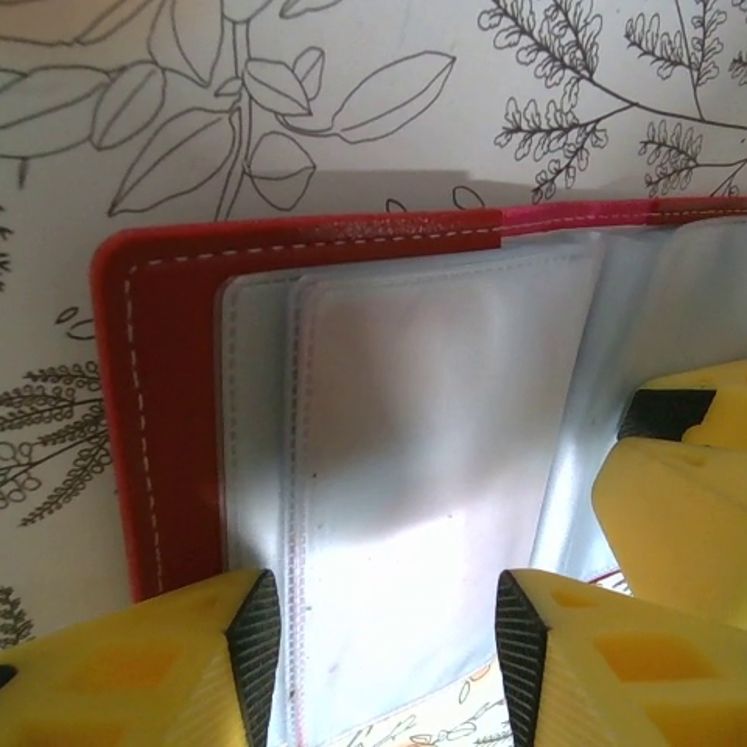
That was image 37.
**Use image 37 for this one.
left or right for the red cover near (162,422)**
That's left.

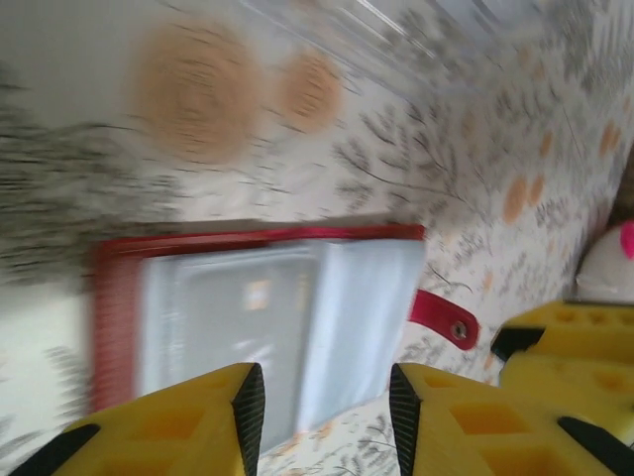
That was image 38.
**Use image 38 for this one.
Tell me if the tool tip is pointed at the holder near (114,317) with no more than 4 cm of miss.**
nope

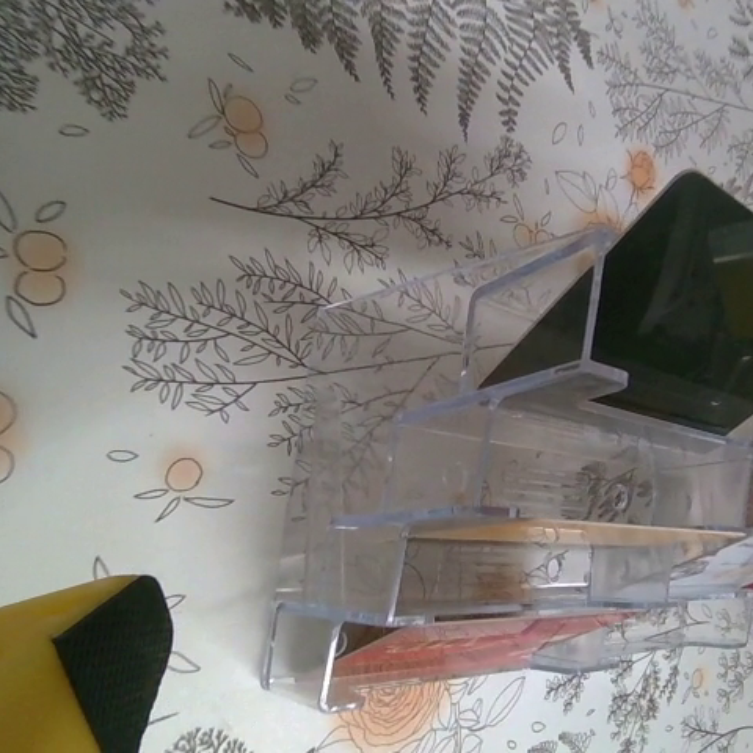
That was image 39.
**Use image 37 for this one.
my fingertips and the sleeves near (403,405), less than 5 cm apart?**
yep

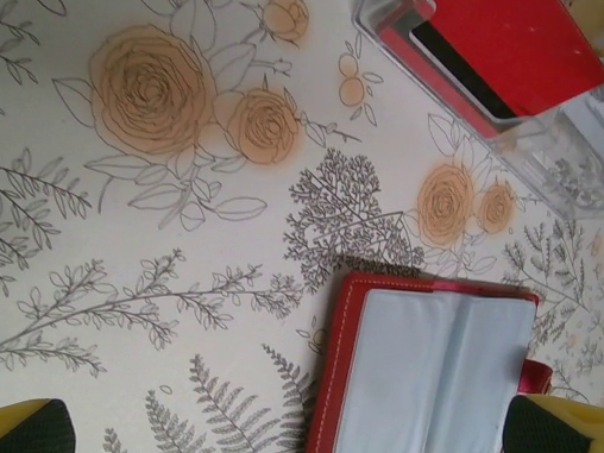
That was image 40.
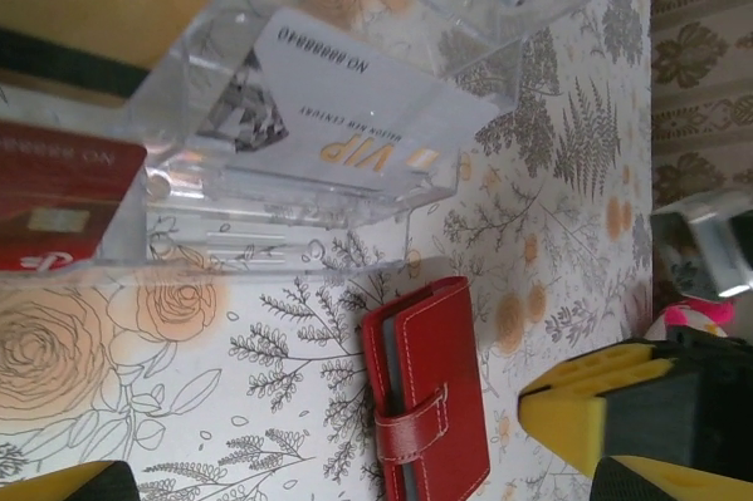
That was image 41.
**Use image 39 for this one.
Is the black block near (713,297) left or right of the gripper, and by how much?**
Close to 5 cm right.

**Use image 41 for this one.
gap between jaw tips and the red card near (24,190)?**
My estimate: 9 cm.

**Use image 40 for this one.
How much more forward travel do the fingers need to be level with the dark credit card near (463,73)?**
14 cm along the approach axis.

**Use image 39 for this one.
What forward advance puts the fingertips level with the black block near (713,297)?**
Around 4 cm forward.

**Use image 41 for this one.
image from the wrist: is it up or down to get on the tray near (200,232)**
Move up in the image.

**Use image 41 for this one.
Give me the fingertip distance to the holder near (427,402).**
That's about 12 cm.

